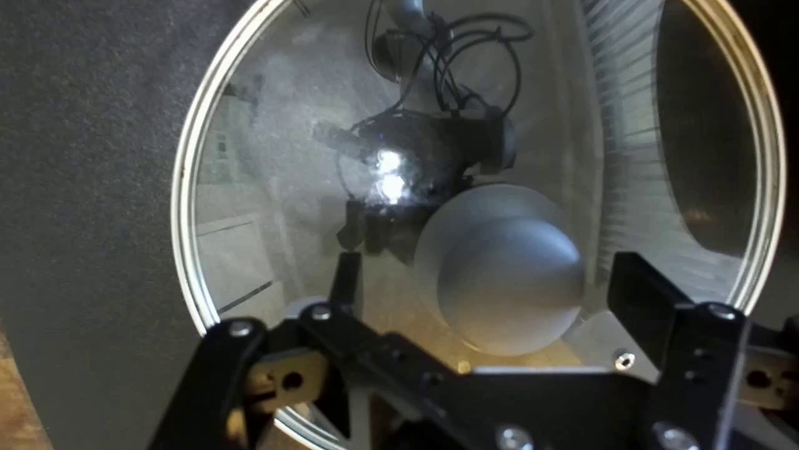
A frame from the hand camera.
Tell me how wide the knob at (509,285) is. Just about 4.9 cm.
depth of the knob at (509,285) Around 15.4 cm.
